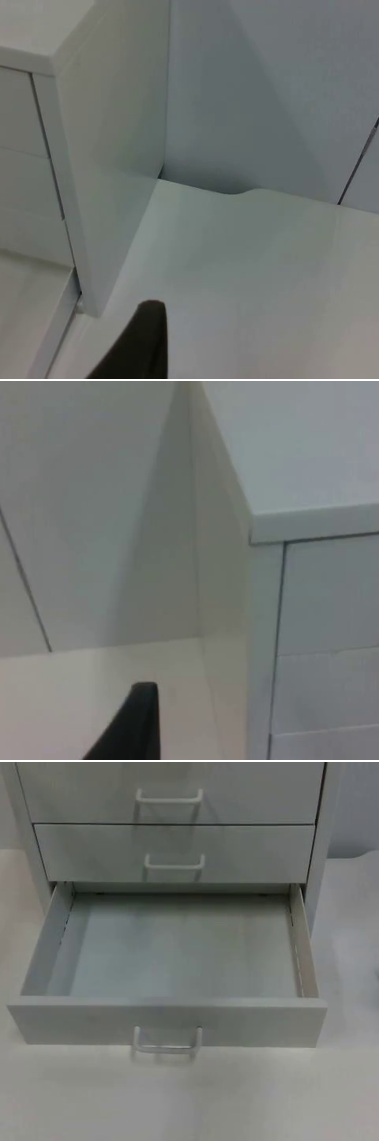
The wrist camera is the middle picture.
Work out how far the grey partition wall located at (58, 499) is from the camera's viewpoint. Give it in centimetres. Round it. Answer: Depth: 48 centimetres.
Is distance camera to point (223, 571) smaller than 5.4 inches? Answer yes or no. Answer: no
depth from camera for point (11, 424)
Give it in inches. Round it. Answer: 17 inches or so.
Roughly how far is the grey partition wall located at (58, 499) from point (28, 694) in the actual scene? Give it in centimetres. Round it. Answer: Around 24 centimetres, point to point.
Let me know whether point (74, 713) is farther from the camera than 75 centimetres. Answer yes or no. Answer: no
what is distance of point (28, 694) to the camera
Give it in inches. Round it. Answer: The camera is 23 inches from point (28, 694).
